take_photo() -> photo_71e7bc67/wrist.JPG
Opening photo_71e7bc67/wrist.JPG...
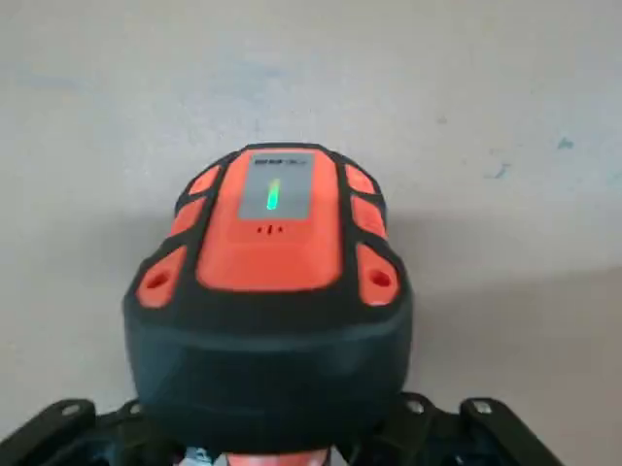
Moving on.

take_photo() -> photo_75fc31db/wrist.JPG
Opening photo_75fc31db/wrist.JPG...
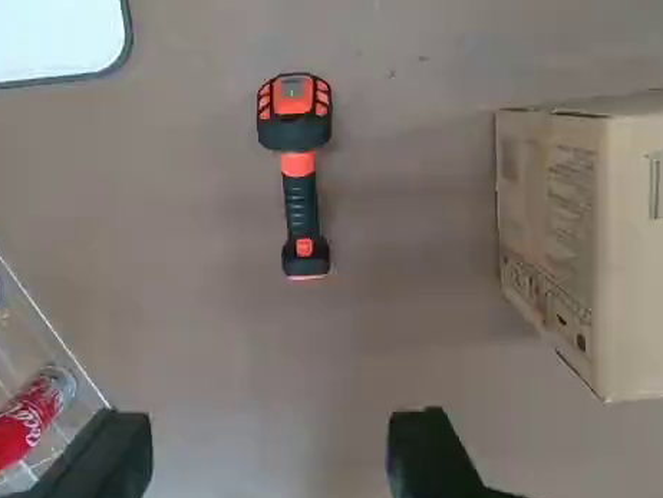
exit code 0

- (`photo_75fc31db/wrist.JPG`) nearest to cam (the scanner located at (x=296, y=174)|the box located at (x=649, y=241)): box
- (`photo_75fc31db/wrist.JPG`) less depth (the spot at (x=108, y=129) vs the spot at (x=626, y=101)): spot at (x=626, y=101)
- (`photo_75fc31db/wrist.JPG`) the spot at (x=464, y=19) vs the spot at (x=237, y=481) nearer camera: spot at (x=464, y=19)
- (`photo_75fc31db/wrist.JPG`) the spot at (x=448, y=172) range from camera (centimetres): 59.0
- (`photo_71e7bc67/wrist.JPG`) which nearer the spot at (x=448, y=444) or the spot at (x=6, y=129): spot at (x=448, y=444)
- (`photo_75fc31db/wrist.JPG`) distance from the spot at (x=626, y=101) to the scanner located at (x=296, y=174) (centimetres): 28.7
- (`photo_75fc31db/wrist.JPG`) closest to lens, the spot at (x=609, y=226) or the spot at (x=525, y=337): spot at (x=609, y=226)
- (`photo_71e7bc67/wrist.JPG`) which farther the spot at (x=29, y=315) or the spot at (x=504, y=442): spot at (x=29, y=315)
